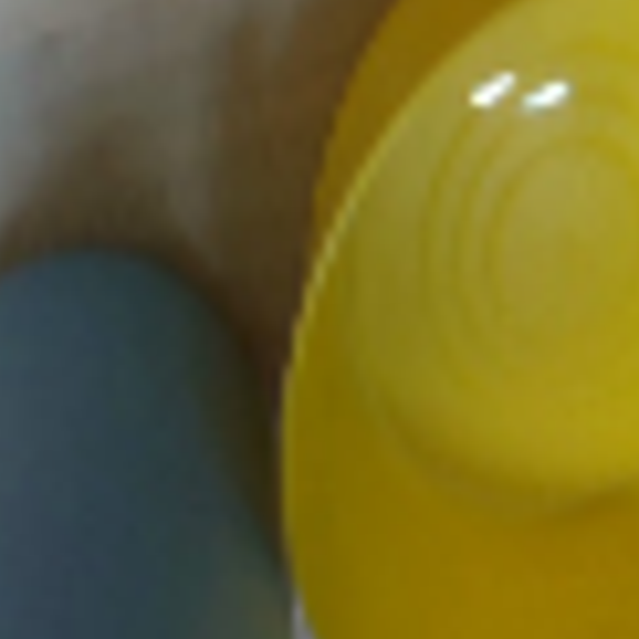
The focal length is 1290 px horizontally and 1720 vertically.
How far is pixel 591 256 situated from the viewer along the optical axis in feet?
0.759

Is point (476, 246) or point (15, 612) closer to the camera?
point (15, 612)

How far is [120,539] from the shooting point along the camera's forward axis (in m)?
0.175

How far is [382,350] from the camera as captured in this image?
0.234m

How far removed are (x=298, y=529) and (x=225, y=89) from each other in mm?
56

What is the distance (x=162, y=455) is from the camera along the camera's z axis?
7.45 inches

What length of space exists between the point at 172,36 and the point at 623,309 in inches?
3.45

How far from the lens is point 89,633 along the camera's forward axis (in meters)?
0.163

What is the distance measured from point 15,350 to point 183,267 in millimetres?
36

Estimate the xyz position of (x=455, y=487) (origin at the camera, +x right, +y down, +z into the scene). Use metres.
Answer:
(0.025, 0.023, 0.245)

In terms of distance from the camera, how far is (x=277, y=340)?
23.2 cm

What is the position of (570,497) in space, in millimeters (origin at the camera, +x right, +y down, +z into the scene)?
(46, 24, 249)

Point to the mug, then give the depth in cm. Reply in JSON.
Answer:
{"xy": [68, 570], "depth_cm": 16.9}

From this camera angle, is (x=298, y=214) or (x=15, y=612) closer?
(x=15, y=612)

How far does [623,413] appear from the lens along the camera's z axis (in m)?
0.244

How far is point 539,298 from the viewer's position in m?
0.233
